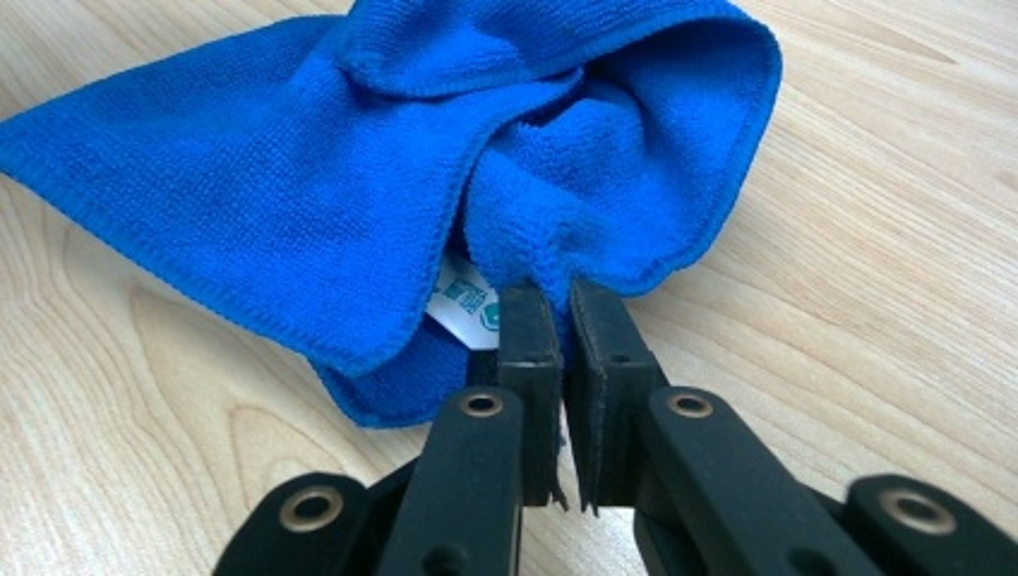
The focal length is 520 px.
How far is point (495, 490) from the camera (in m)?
0.05
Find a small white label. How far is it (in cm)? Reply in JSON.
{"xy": [464, 298], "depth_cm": 11.8}
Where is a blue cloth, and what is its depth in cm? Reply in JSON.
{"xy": [277, 162], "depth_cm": 13.0}
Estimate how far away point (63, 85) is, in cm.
21.6
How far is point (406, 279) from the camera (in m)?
0.11
